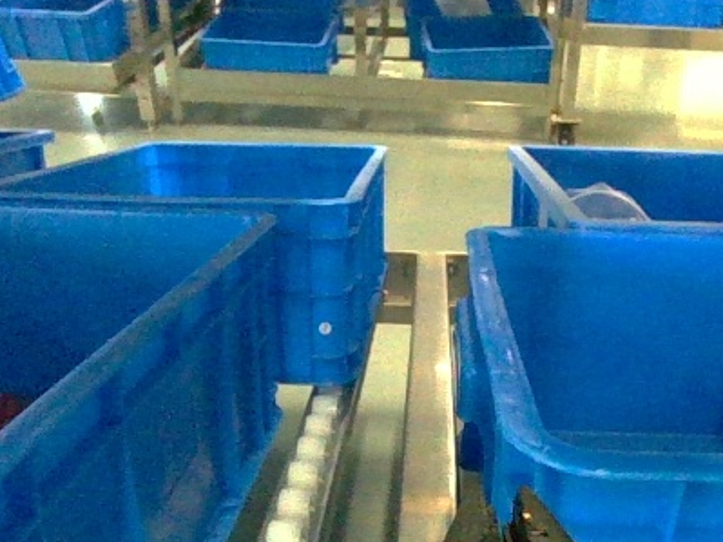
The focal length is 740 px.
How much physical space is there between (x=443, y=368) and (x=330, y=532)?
0.202 m

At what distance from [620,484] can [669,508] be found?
0.017 metres

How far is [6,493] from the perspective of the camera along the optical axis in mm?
222

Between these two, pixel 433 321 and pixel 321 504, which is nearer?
pixel 321 504

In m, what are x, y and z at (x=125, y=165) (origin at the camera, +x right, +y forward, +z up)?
(-0.279, 0.932, 0.123)

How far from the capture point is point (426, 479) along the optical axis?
0.481m

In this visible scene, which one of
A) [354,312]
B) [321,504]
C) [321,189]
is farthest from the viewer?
[321,189]

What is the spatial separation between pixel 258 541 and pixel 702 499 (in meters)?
0.311

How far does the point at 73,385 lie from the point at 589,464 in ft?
0.590

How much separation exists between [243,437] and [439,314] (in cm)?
32.2

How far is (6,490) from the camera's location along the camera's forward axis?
0.223 m

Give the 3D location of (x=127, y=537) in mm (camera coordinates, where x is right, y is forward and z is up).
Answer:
(-98, 309, -112)

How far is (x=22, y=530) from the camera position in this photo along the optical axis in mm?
230

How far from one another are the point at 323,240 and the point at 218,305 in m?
0.181

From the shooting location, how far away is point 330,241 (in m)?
0.598

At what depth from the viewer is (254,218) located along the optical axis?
1.784ft

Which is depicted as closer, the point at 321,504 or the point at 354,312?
the point at 321,504

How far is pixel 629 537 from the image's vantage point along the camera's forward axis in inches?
8.23

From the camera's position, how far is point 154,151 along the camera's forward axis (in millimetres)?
1001

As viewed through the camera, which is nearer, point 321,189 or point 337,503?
point 337,503

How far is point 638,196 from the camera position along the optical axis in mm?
956

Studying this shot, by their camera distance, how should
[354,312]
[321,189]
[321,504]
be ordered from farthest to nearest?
[321,189], [354,312], [321,504]

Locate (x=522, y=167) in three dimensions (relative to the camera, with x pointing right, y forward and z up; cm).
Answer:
(18.0, 82.4, 11.4)
